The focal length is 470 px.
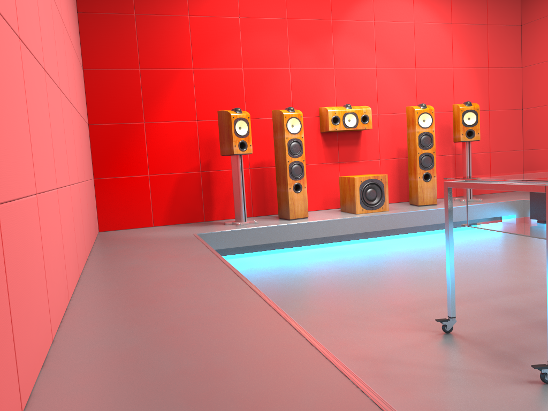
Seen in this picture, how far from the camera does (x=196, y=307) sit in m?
1.88

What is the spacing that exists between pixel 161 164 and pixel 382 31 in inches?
110

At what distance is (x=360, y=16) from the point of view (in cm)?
510

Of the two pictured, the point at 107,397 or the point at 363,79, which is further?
the point at 363,79

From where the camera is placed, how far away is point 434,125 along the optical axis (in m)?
4.84

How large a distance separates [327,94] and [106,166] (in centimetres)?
236

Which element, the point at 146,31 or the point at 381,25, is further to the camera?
the point at 381,25

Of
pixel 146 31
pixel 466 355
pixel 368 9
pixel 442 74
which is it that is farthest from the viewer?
pixel 442 74

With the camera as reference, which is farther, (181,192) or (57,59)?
(181,192)

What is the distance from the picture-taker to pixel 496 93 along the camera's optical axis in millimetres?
5694

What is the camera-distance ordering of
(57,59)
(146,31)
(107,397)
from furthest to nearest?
1. (146,31)
2. (57,59)
3. (107,397)

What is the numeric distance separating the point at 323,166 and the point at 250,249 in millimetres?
1362

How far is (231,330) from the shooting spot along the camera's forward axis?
63.0 inches

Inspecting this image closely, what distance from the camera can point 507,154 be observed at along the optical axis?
5809 mm

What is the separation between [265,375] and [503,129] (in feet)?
18.0

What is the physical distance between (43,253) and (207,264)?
3.96 ft

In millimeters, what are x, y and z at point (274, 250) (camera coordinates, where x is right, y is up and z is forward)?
(2, -412, 4320)

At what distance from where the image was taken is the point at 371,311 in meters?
2.47

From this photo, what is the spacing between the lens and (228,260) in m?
3.99

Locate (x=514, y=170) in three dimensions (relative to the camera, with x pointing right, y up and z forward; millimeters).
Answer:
(2968, 426, 5855)

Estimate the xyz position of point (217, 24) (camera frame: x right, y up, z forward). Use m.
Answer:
(-0.55, 1.77, 4.65)

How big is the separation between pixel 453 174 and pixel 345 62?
1.85 metres

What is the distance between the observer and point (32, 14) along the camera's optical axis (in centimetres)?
181
